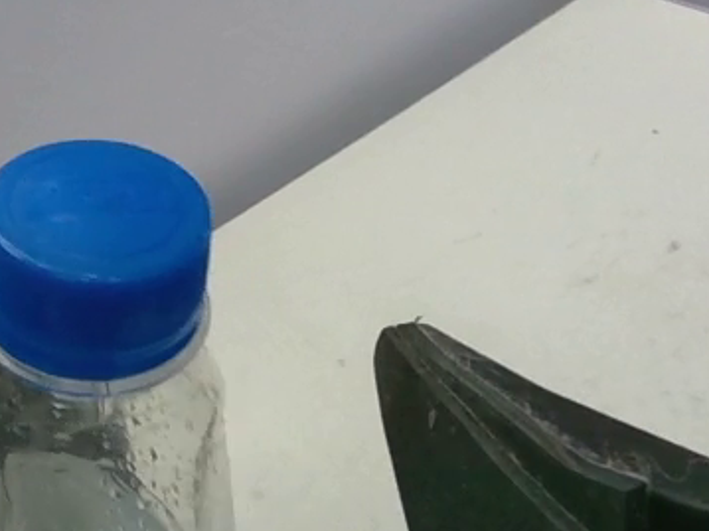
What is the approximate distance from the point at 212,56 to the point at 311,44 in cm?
10.2

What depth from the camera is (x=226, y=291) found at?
2.459ft

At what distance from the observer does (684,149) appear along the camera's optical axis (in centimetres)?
72.0

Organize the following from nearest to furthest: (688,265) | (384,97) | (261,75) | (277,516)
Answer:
(277,516) → (688,265) → (261,75) → (384,97)

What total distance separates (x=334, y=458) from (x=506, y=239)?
0.22 metres

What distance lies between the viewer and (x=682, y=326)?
1.984 feet

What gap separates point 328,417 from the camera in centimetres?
62.6

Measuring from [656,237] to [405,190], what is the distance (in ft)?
0.68

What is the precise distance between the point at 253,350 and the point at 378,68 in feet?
1.12

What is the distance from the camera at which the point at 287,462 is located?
60.6 cm

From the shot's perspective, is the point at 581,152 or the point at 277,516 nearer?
the point at 277,516

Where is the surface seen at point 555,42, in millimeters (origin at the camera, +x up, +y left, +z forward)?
(214, -187, 871)

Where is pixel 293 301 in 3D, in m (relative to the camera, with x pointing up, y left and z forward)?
(-0.029, 0.053, 0.719)

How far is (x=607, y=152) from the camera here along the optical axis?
0.74 meters

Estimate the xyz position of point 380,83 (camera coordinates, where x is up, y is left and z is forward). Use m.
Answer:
(0.184, -0.023, 0.888)

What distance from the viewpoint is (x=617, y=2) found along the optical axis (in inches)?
34.86

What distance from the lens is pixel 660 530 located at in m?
0.08

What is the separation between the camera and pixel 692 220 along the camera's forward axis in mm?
666

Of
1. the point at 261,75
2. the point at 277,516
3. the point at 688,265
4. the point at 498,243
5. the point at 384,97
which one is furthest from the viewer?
the point at 384,97

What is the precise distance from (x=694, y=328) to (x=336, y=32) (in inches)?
16.39

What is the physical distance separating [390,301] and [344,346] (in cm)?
5.3

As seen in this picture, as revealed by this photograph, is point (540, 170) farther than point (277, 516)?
Yes

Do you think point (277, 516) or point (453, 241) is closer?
point (277, 516)
